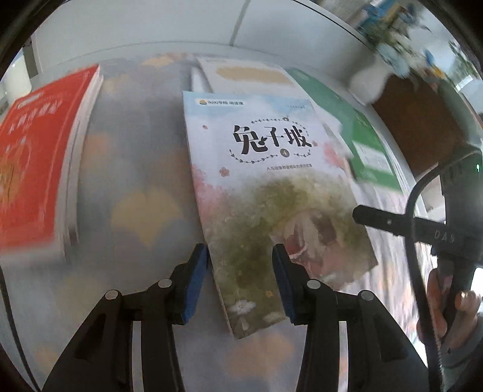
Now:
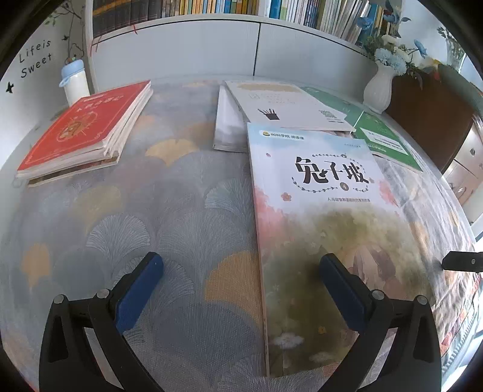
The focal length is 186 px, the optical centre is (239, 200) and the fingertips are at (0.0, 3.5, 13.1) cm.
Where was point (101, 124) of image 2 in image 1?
[39, 178]
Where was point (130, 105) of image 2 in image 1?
[74, 119]
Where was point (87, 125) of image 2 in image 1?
[22, 176]
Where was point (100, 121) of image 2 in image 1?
[36, 166]
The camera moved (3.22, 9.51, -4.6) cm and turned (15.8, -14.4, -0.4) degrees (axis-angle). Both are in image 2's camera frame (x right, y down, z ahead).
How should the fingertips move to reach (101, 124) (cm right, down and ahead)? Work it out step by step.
In image 1: (39, 178)
Lens distortion: too large to triangulate
Depth by eye ≈ 15.5 cm
Right of the camera ≈ -15.6 cm
Down from the camera ≈ -8.6 cm
From the fingertips = (right, down, depth) - fingertips = (-15.6, -8.6, 15.5) - (0.0, 3.5, 13.1) = (-15.6, -12.1, 2.4) cm
Between the fingers? no
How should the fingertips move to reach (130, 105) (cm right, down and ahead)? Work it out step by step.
In image 1: (74, 119)
Lens distortion: too large to triangulate
Depth by eye ≈ 18.8 cm
Right of the camera ≈ -14.2 cm
Down from the camera ≈ -12.5 cm
From the fingertips = (right, down, depth) - fingertips = (-14.2, -12.5, 18.8) - (0.0, 3.5, 13.1) = (-14.2, -16.0, 5.7) cm
Between the fingers? no
